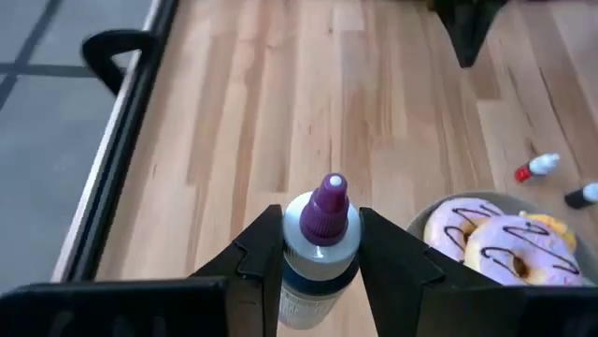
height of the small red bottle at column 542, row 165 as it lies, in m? About 0.045 metres
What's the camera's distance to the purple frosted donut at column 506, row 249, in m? About 0.233 metres
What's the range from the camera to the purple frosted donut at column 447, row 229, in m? About 0.272 metres
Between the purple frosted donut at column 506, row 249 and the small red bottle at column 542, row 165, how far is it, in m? About 0.116 metres
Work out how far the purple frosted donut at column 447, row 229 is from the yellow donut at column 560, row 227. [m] About 0.102 metres
